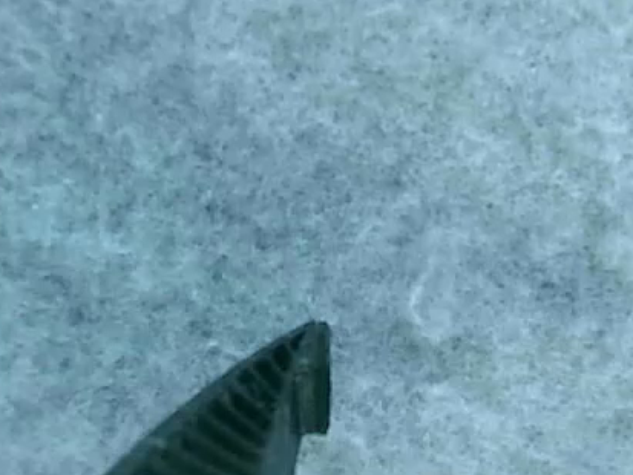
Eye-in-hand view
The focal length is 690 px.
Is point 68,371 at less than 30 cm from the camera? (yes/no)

Yes.

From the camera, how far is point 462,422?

Roughly 13.2 cm.

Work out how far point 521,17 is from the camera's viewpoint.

Somewhere near 13.1 cm.

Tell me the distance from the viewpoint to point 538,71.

Estimated at 13.0 cm.

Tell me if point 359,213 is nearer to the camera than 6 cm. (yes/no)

No.

